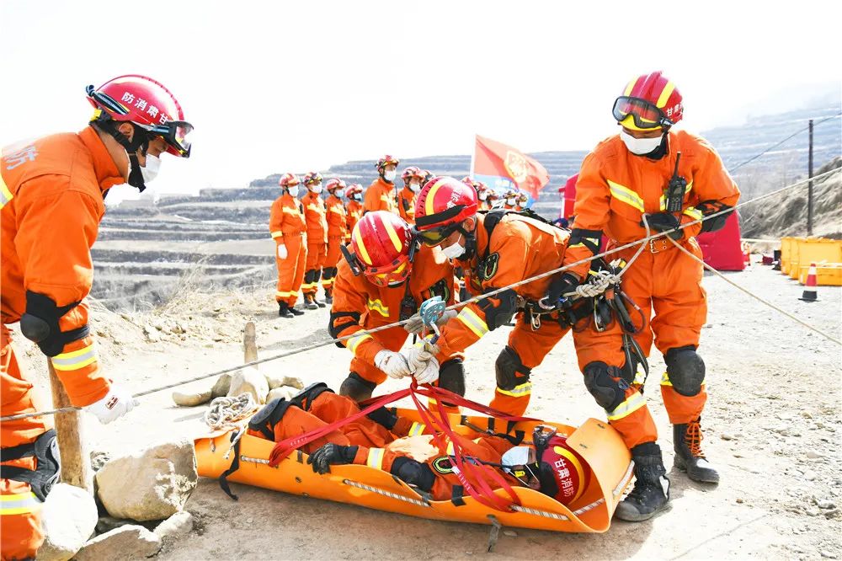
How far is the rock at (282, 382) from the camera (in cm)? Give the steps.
Edge pixels: (267, 381), (302, 381)
Real size ≈ 35.5 cm
Size in pixels = 302 - 267 = 35 px
Focal length ≈ 610 px
Depth = focal length · real size / size in pixels = 610 · 35.5 / 35 = 618.7 cm
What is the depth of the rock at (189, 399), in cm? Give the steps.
Edge pixels: (172, 399), (211, 397)
Real size ≈ 37.9 cm
Size in pixels = √((211 - 172)² + (399 - 397)²) = 39 px
Depth = focal length · real size / size in pixels = 610 · 37.9 / 39 = 592.8 cm
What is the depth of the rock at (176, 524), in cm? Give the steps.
Edge pixels: (158, 537), (192, 516)
Real size ≈ 22.6 cm
Size in pixels = √((192 - 158)² + (537 - 516)²) = 40 px
Depth = focal length · real size / size in pixels = 610 · 22.6 / 40 = 344.6 cm
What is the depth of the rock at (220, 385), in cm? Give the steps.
Edge pixels: (230, 374), (212, 399)
Real size ≈ 31.0 cm
Size in pixels = √((230 - 212)² + (399 - 374)²) = 31 px
Depth = focal length · real size / size in pixels = 610 · 31.0 / 31 = 610.0 cm
